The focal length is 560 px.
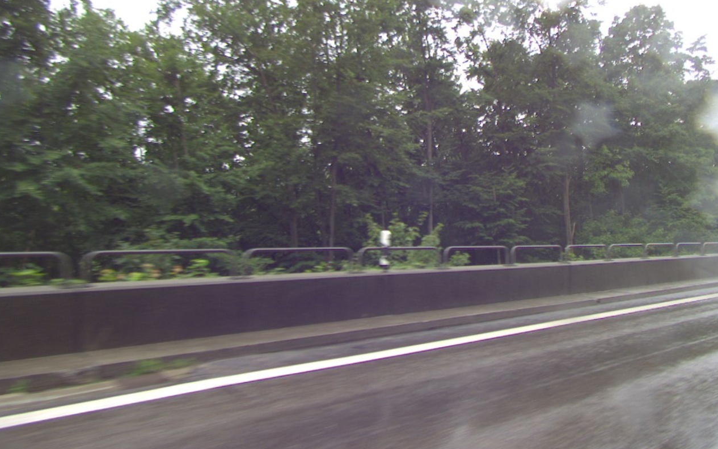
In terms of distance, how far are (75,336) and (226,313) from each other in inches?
69.9

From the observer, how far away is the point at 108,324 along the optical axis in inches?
267

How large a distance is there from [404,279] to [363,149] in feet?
50.1

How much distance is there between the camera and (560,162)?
33.4m

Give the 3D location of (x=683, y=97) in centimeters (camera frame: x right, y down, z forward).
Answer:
(2259, -851, 3780)

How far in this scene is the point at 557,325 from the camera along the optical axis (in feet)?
29.3

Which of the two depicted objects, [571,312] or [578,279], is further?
[578,279]

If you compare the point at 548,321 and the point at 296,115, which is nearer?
the point at 548,321

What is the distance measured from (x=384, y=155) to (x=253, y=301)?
1632 centimetres

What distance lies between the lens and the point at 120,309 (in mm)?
6858

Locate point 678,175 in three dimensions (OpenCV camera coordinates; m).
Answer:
(22.87, -3.37, 38.90)

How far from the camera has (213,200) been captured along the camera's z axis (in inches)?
883

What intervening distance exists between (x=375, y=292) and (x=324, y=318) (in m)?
1.05

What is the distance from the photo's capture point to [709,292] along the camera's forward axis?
13.6m

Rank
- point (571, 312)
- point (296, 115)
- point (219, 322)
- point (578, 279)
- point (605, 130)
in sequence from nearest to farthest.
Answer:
point (219, 322)
point (571, 312)
point (578, 279)
point (296, 115)
point (605, 130)

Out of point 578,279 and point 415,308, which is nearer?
point 415,308

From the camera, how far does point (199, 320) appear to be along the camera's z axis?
739 cm

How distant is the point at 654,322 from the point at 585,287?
149 inches

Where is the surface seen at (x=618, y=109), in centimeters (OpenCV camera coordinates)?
(1903, -815, 4015)

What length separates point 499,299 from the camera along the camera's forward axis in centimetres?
1107

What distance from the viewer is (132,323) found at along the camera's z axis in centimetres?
693

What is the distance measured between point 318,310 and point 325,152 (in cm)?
1665

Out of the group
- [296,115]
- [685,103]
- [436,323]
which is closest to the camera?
[436,323]
